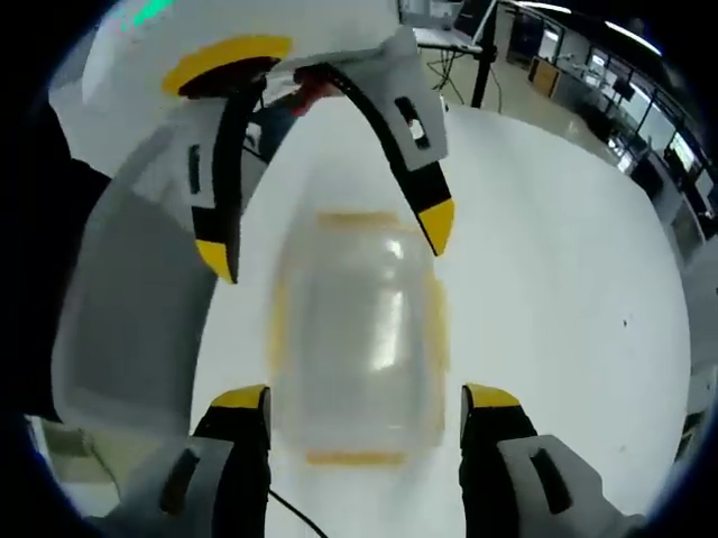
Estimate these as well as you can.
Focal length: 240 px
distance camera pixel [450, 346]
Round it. 21 cm
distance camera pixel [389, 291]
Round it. 24 cm
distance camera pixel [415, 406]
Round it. 19 cm
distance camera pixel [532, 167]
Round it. 32 cm
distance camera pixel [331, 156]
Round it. 33 cm
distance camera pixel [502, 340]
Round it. 21 cm
